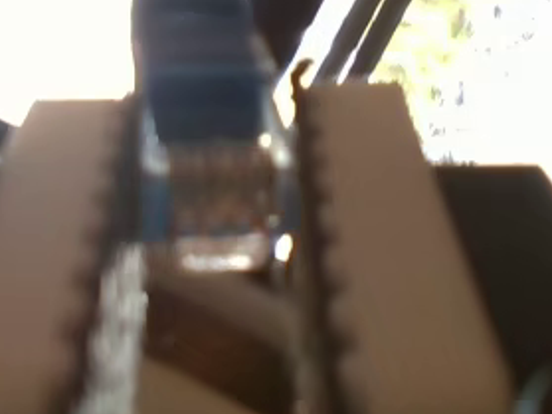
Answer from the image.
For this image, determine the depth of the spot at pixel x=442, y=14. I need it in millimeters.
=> 3107mm
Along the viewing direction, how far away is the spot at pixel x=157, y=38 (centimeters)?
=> 12.7cm
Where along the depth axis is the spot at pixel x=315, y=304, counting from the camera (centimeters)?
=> 8.5cm
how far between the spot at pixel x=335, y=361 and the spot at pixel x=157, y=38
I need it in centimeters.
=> 5.9cm
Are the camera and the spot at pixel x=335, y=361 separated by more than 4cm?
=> yes
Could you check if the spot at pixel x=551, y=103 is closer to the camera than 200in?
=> yes
